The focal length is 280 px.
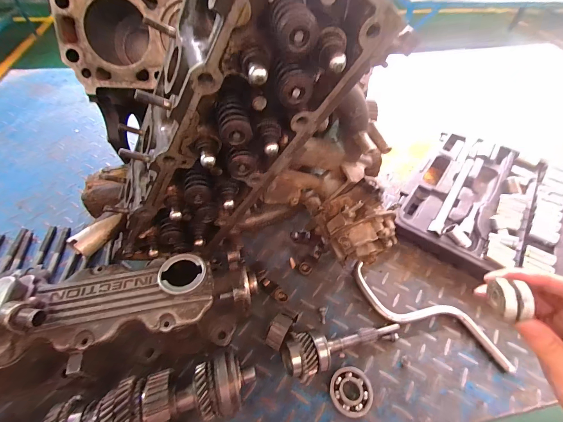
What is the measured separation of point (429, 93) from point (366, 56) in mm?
1102

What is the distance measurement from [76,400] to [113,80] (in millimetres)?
390

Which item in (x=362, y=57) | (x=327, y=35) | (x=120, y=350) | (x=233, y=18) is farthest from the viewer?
(x=120, y=350)

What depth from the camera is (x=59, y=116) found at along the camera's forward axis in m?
0.745

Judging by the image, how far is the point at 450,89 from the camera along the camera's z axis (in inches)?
44.63

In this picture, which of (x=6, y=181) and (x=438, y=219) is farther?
(x=6, y=181)

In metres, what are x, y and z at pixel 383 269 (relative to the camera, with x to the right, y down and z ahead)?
(0.174, 0.099, 0.473)

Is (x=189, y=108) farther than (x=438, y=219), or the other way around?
(x=438, y=219)

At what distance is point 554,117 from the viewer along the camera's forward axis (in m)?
0.909

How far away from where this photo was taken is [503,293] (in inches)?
8.95

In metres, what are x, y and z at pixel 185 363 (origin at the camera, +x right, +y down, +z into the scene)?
(-0.128, 0.204, 0.370)

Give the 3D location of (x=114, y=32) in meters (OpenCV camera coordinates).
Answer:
(-0.256, -0.274, 0.424)

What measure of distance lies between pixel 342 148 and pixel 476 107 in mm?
932

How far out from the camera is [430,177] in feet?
2.055

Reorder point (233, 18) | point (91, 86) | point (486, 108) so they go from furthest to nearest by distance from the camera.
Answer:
point (486, 108) → point (91, 86) → point (233, 18)

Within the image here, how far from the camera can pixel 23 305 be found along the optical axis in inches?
11.35

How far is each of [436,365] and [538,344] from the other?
18.2cm

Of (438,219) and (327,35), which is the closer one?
(327,35)

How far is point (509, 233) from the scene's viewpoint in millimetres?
481

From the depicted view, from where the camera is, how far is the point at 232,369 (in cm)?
30.4

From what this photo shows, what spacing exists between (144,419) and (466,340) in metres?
0.420

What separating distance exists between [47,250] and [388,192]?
2.136 ft

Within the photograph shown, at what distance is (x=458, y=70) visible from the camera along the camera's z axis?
118.2 centimetres
